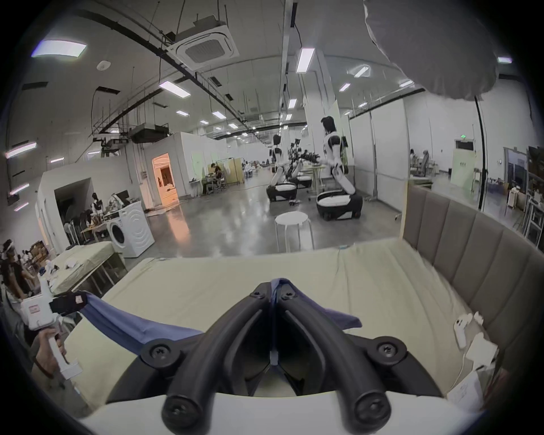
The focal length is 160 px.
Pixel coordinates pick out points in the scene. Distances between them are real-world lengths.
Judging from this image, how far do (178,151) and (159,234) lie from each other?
15.809 ft

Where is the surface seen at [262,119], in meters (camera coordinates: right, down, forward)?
(-0.493, -5.029, 7.242)

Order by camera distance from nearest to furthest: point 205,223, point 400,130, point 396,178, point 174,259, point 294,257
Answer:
point 294,257 → point 174,259 → point 400,130 → point 396,178 → point 205,223

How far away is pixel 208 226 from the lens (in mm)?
3083

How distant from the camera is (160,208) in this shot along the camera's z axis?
19.100ft

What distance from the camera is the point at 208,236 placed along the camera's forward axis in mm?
2588

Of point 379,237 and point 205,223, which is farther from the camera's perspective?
point 205,223

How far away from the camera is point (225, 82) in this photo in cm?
538.0

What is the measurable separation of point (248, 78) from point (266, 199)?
228.67 inches

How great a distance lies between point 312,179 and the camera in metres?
4.73

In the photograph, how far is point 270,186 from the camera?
3.83 meters

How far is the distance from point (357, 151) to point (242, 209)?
308.7 centimetres

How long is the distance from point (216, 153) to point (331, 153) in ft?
22.75

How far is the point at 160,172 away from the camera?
672.5 centimetres

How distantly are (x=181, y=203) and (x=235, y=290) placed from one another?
649.5 cm

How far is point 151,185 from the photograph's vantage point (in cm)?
649.1

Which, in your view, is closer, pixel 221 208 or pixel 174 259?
pixel 174 259

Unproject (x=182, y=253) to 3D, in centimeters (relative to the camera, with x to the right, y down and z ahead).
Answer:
(-131.5, 53.1, 210.1)

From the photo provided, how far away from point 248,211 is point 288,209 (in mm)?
951

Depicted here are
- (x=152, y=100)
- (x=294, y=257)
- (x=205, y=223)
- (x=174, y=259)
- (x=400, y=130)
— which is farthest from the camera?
(x=152, y=100)

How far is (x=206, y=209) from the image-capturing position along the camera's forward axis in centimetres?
434.9

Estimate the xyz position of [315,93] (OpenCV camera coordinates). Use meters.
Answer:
(1.568, -4.497, 4.584)

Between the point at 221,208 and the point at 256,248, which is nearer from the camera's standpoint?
the point at 256,248
